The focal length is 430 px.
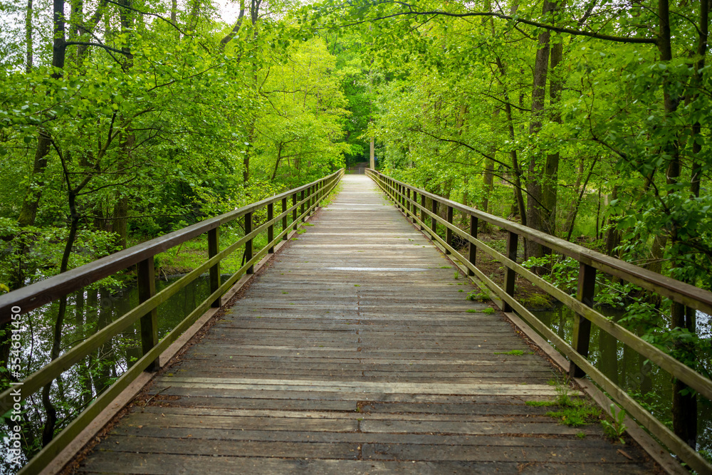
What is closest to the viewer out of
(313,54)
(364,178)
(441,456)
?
(441,456)

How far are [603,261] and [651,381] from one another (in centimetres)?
695

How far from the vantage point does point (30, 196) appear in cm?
698

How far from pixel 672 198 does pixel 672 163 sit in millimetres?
772

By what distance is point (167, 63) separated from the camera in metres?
5.95

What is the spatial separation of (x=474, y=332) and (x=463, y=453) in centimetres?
177

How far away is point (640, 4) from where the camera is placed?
3.43m

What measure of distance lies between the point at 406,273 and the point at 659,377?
565cm

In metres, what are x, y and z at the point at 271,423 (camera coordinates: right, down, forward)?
(-0.47, 1.03, 2.40)

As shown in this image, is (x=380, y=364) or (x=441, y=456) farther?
(x=380, y=364)

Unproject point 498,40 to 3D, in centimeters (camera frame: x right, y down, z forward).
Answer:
(187, -258, 570)

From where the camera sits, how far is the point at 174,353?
3229 millimetres

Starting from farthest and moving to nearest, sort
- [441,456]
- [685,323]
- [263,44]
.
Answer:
1. [263,44]
2. [685,323]
3. [441,456]

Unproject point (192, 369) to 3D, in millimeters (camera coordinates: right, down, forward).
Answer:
(-1149, 931, 3049)

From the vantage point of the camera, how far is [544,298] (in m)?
9.41

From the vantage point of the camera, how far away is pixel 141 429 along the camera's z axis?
7.57 feet

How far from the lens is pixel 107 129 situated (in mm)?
6215

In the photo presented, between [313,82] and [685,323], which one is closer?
[685,323]

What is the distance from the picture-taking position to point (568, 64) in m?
7.78

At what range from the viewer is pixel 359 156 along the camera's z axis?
62656mm

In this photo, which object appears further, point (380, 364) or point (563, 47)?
point (563, 47)

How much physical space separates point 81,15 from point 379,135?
21.5 ft

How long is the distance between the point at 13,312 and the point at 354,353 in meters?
2.28
